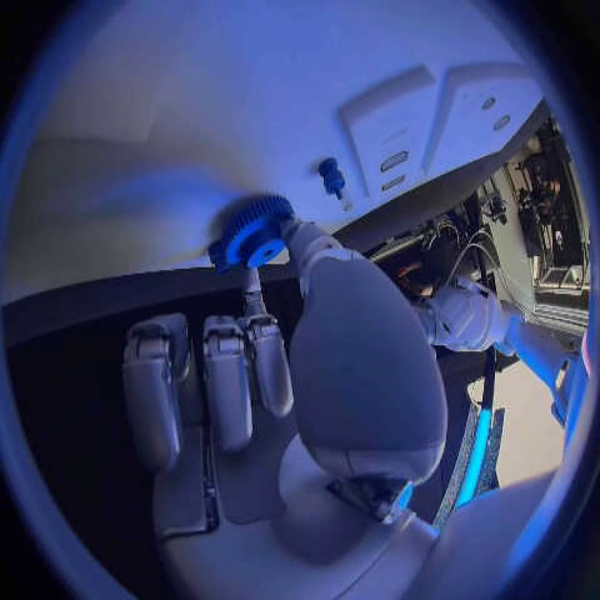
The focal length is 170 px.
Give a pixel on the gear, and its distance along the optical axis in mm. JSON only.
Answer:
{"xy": [256, 231], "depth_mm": 110}

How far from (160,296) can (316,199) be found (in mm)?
226

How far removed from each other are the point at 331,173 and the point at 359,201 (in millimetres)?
89

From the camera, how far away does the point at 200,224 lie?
0.102m

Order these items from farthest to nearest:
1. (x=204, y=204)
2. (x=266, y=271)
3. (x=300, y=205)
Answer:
(x=266, y=271) → (x=300, y=205) → (x=204, y=204)

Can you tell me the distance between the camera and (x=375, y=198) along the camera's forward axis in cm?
16.5

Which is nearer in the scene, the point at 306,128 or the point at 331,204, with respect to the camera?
the point at 306,128

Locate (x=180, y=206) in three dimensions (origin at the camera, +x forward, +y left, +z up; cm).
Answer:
(7.7, 6.6, 4.2)

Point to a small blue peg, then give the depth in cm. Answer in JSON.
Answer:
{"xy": [331, 175], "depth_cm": 9.7}

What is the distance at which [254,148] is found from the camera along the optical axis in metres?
0.067

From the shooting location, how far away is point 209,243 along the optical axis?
0.420ft

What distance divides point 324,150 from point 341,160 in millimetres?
19

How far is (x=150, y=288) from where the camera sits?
0.158 m

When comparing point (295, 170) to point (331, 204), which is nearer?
point (295, 170)

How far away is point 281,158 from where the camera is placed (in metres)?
0.081

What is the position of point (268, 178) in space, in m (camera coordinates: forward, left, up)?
(0.092, 0.017, 0.059)

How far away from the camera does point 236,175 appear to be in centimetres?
7.9

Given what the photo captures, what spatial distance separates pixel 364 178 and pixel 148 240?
6.51 inches

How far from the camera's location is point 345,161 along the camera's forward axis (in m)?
0.100
